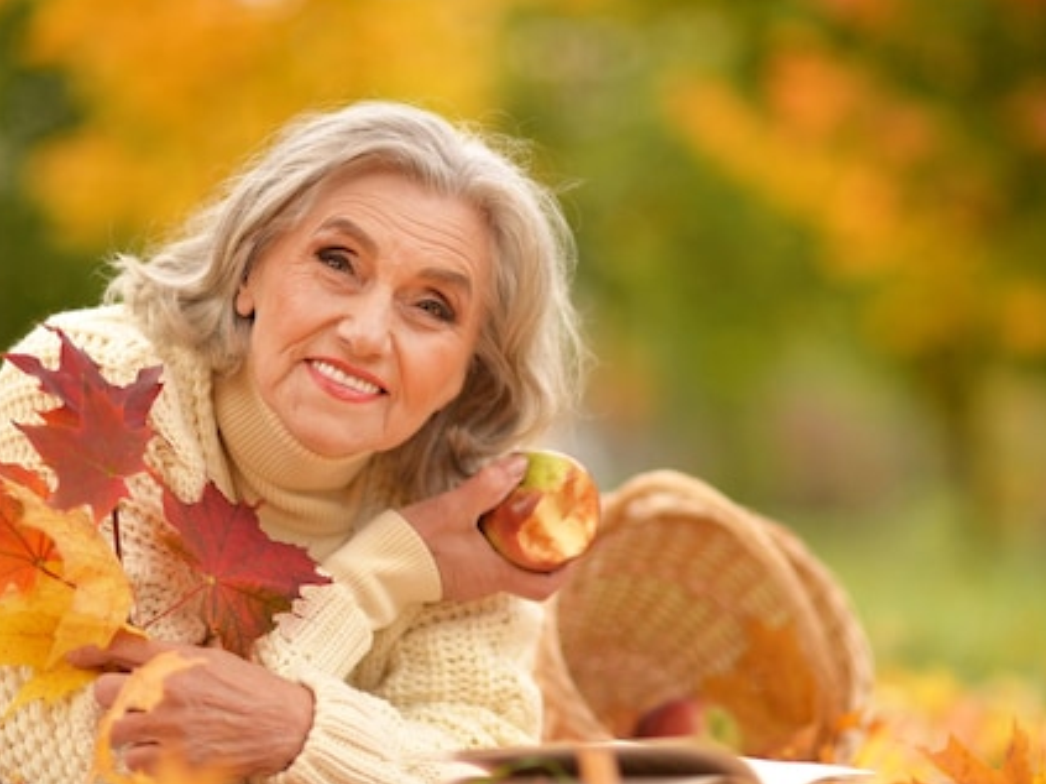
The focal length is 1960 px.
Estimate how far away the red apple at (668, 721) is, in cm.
385.9
